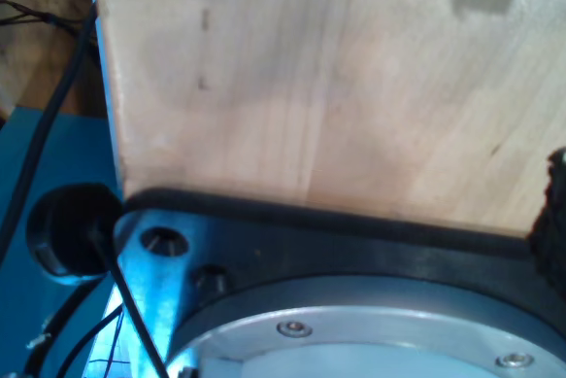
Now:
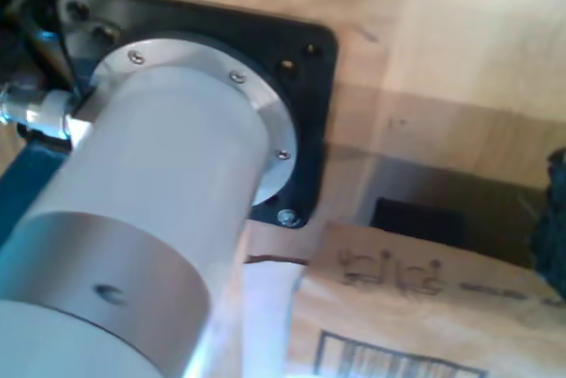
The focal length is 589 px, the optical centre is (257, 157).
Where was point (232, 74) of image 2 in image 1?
[506, 358]
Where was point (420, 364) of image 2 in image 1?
out of view
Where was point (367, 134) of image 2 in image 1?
out of view
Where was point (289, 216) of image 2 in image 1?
out of view
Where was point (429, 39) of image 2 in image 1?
out of view
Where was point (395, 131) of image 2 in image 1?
out of view
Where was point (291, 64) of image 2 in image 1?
out of view
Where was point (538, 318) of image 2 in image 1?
out of view
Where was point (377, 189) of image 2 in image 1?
out of view
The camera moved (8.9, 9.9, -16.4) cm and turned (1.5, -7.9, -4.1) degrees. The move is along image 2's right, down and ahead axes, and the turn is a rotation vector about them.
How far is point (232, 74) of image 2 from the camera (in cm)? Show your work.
Match in image 1: (506, 358)
Lens distortion: small
Corrected for the turn = (506, 358) rotated by (-1.5, 7.9, 4.1) degrees = (594, 412)
Parallax in x = 594 - 232 = 362 px
Pixels from centre = 594 - 257 = 337 px
Depth = (focal length * move right - pixels from centre * move ahead) / parallax = (589 * 8.9 - 337 * (-16.4)) / 362 = (5242.1 - (-5526.8)) / 362 = 10768.9 / 362 = 29.7 cm
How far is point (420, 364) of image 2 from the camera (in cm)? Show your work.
Match in image 1: out of view, so can't triangulate
Depth by eye ~ 26.7 cm
